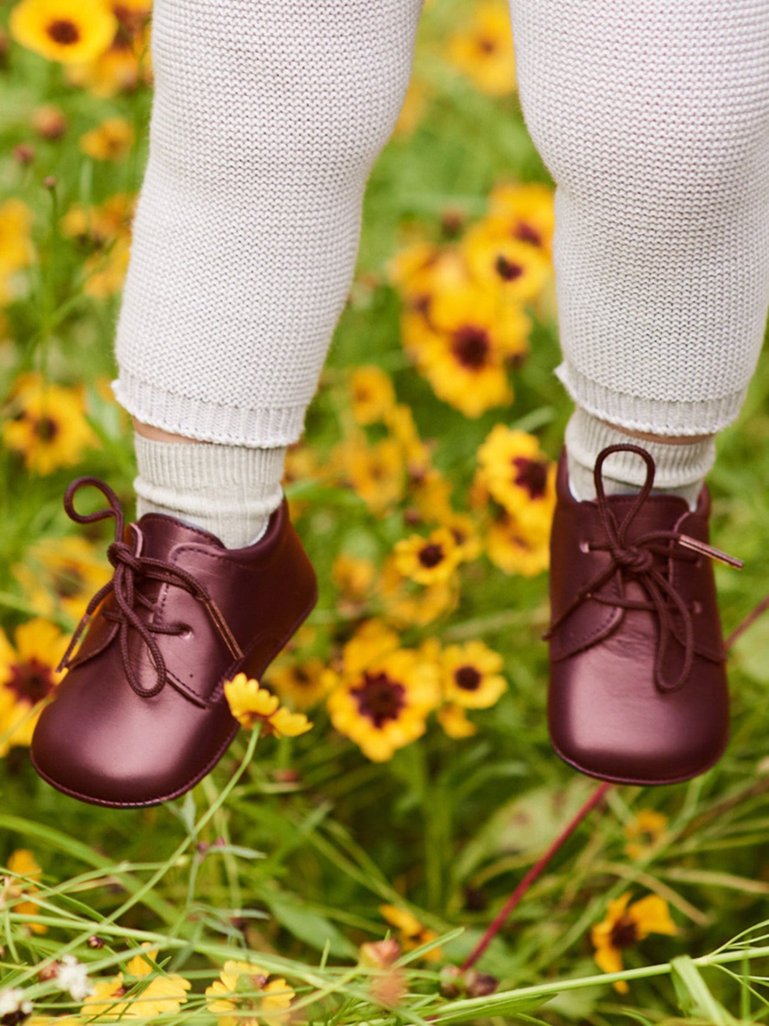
depth reading for the ribbed cuff at (209, 416) - 19.0 inches.
the shoe sole at (208, 763) to the ribbed cuff at (209, 416) straight line - 4.2 inches.
range to the burgundy leather shoe at (635, 635) - 19.7 inches.
Euclidean the burgundy leather shoe at (635, 635)–the laced bow at (645, 570) - 0.8 inches.
the white knit sock at (210, 486) distance from viewpoint - 19.4 inches.
the white knit sock at (210, 486) to pixel (704, 353) straight line - 6.1 inches.
the laced bow at (645, 570) distance from viewpoint - 19.7 inches.
the shoe sole at (208, 763) z distance from camera - 19.0 inches.
